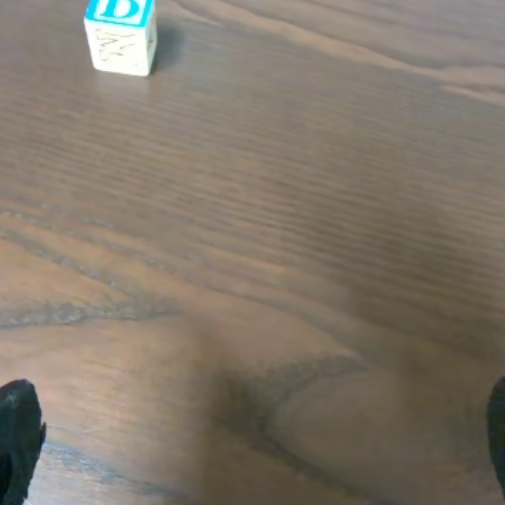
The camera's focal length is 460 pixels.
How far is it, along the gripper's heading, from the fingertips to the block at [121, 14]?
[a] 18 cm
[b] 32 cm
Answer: a
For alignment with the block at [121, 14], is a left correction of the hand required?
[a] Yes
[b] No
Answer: a
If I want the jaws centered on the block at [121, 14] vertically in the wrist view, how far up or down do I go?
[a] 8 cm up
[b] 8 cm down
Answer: a
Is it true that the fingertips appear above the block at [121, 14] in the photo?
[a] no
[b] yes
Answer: a
